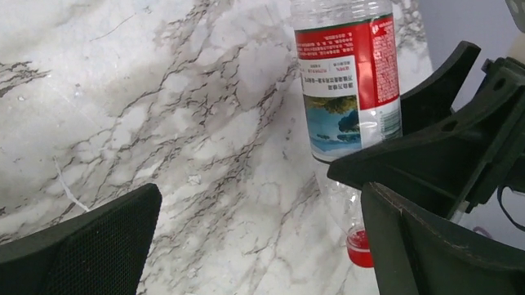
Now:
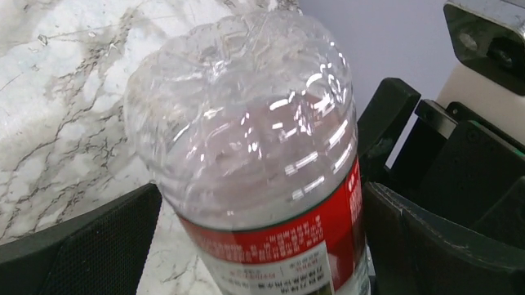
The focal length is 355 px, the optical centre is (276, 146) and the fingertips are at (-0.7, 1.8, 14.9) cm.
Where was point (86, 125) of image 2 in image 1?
[189, 78]
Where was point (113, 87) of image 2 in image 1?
[219, 40]
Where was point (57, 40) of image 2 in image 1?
out of view
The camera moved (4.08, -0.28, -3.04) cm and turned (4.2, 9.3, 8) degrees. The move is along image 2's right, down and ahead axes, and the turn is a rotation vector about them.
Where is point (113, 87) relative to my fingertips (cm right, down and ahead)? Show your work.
Same point in image 1: (219, 40)
Lens distortion: small
Without the rotation = (219, 40) rotated by (-4.2, -9.3, -8) degrees = (147, 77)
Parallax in x = 147 - 113 = 34 px
Pixels from centre = 147 - 276 = -129 px
Depth = (focal length * move right - pixels from centre * move ahead) / parallax = (355 * 4.08 - (-129) * (-3.04)) / 34 = (1448.4 - 392.16) / 34 = 1056.24 / 34 = 31.1 cm
Right of the camera ≈ -14.5 cm
Down from the camera ≈ -5.2 cm
From the fingertips = (right, down, depth) - fingertips = (-14.5, -5.2, 31.1) - (-0.7, 1.8, 14.9) = (-13.8, -7.0, 16.2) cm
Would the fingertips close on that exact spot? no
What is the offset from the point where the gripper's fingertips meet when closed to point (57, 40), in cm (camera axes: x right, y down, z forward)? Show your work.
Same point in image 1: out of view, so can't triangulate
Estimated depth ≈ 27.8 cm
Right of the camera ≈ -17.4 cm
Down from the camera ≈ -8.4 cm
From the fingertips = (right, down, depth) - fingertips = (-17.4, -8.4, 27.8) - (-0.7, 1.8, 14.9) = (-16.7, -10.2, 12.9) cm
Would the fingertips close on that exact spot? no
